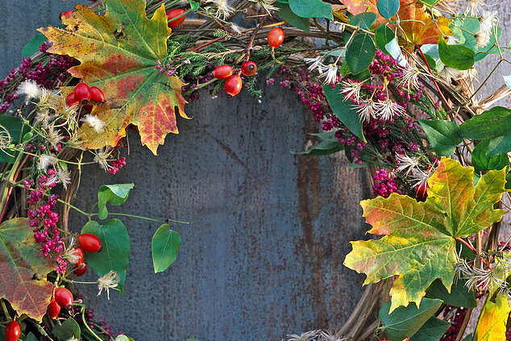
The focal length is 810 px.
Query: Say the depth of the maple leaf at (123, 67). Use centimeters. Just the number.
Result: 50.5
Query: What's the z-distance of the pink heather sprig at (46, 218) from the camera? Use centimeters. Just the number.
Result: 48.5
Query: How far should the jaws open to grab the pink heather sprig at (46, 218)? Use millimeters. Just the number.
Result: 18
